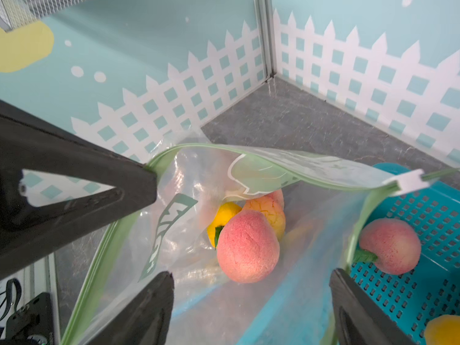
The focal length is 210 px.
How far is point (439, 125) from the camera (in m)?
0.403
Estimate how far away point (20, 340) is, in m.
0.318
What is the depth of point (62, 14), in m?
0.357
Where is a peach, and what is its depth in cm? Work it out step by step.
Location: (389, 238)
Opposite edges: (377, 257), (411, 228)
Size in pixels = √((411 − 377)² + (257 − 228)²) = 45 px
Real size ≈ 5.8 cm
Distance = focal length × real size ÷ size in pixels = 210 × 5.8 ÷ 45 = 27.1 cm
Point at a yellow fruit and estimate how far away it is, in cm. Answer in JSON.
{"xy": [459, 340], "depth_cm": 21.6}
